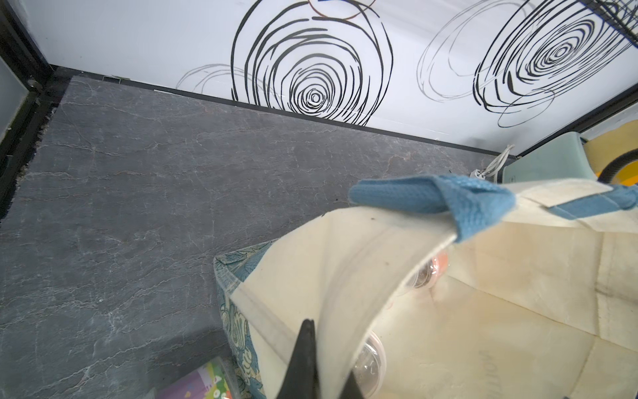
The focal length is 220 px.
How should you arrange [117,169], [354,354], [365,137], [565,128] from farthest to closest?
[565,128] > [365,137] > [117,169] > [354,354]

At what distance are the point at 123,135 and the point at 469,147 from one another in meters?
0.802

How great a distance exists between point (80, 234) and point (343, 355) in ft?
1.092

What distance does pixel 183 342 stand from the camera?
243 mm

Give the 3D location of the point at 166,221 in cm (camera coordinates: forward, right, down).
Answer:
(28.7, -19.3, 2.4)

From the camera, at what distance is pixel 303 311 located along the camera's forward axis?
91 millimetres

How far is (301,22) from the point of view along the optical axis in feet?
1.168

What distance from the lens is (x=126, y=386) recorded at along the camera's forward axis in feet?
0.704

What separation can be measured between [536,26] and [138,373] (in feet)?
2.499

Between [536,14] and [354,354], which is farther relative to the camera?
[536,14]

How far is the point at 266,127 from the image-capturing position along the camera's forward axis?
1.344 feet

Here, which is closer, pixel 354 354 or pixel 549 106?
pixel 354 354

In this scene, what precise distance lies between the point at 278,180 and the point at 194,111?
0.579 ft

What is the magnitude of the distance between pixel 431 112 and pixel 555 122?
406mm

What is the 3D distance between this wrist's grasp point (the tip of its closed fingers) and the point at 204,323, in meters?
0.222

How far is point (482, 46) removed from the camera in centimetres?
42.5

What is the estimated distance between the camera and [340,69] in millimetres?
430

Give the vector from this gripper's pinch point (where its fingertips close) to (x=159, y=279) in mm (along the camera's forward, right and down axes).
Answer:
(164, -183, 34)

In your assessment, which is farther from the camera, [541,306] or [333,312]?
[541,306]

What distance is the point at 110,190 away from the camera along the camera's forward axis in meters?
0.280

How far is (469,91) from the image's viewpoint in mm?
511

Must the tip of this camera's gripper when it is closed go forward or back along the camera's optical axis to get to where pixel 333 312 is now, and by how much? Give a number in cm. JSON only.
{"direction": "back", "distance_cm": 2.2}

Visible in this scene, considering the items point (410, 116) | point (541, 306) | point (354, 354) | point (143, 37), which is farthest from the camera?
point (410, 116)

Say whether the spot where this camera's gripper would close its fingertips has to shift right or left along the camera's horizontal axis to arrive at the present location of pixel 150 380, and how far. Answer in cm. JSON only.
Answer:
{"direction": "left", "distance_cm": 16.6}

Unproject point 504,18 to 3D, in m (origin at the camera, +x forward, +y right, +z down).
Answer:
(0.387, 0.326, -0.298)

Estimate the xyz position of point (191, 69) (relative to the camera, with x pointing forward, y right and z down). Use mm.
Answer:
(384, -216, -212)

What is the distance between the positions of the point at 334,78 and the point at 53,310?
495mm
